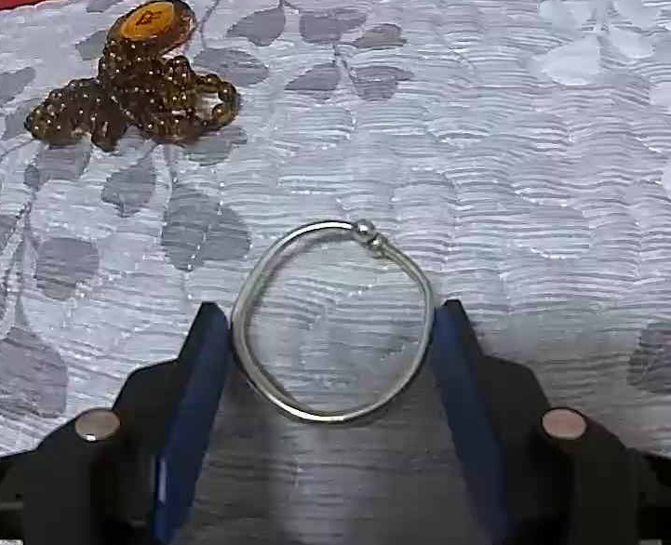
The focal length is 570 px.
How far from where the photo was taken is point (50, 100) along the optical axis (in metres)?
0.180

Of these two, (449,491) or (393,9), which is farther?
(393,9)

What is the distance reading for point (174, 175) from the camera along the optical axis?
0.533 feet

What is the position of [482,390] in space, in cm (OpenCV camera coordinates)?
(2.2, 1.9, 8.5)

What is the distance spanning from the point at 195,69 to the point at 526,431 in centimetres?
16.3

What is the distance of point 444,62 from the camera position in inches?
6.93

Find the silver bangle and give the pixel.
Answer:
(334, 324)

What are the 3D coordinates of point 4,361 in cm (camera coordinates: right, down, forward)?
(-8.8, 2.7, 13.5)

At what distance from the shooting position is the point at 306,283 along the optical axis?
14.1cm

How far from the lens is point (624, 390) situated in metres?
0.116

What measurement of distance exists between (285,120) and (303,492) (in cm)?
10.8

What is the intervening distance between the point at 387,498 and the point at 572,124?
11.8 centimetres

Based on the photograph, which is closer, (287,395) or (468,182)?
(287,395)

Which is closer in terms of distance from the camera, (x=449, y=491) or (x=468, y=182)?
(x=449, y=491)

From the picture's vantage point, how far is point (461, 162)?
0.506 feet

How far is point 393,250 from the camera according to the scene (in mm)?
142

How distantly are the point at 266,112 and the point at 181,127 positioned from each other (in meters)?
0.027

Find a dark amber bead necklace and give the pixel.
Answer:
(134,100)

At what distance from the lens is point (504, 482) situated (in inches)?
2.69
